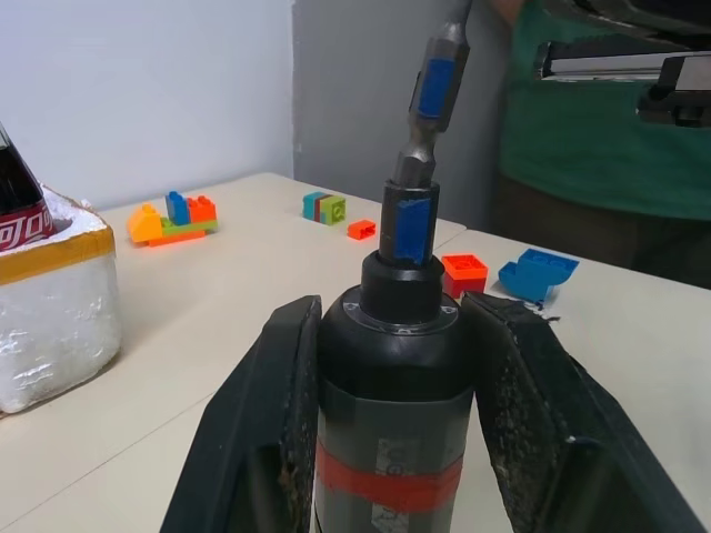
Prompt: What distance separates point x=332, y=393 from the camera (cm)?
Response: Depth: 8.5 cm.

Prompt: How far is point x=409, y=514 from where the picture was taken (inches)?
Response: The depth is 3.5 in.

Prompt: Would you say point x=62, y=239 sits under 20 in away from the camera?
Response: yes

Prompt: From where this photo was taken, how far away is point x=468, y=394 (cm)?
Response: Close to 8.5 cm.

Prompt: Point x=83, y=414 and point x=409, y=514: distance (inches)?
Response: ~9.7 in

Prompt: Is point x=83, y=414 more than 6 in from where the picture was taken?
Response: yes

